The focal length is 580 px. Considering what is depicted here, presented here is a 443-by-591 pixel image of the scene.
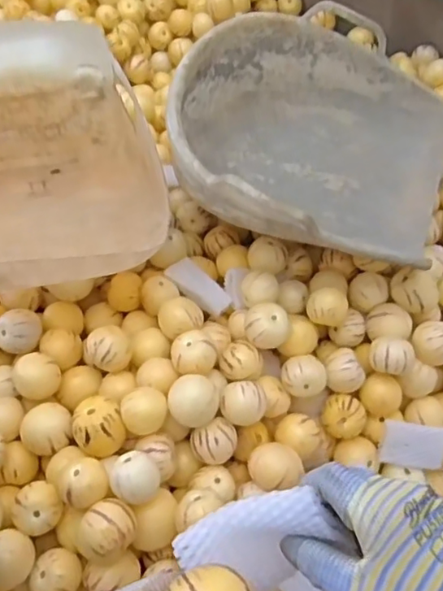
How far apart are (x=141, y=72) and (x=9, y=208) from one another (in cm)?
56.6

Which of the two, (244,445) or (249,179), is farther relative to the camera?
(249,179)

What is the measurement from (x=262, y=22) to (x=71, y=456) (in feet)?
2.299

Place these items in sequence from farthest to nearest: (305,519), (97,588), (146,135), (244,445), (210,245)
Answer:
(210,245), (146,135), (244,445), (97,588), (305,519)

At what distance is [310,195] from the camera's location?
87.0 centimetres

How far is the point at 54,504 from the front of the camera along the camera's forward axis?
0.648 metres

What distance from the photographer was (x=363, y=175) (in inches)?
35.09

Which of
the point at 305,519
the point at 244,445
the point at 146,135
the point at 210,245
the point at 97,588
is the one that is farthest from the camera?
the point at 210,245

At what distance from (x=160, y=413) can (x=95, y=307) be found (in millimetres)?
228

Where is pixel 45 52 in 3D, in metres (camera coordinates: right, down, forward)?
(-0.275, -0.380, 0.895)

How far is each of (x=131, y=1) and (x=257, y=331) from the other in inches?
38.29

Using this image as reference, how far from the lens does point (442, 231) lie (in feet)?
3.000

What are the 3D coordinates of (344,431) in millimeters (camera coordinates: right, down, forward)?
(163, 180, 766)

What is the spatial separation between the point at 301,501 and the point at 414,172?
0.663 meters

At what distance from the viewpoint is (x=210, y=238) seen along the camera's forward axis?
0.912 m

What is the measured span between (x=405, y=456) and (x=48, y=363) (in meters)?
0.483

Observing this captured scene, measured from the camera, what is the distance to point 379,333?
80.4 cm

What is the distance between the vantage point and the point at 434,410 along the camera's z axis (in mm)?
786

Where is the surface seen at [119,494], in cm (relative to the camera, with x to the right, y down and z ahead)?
(-10.9, 21.5, 62.8)

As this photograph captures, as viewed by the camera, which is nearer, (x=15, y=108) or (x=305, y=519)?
(x=305, y=519)

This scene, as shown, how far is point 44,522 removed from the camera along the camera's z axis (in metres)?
0.640

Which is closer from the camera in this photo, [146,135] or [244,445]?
[244,445]

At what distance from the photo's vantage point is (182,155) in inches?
28.85
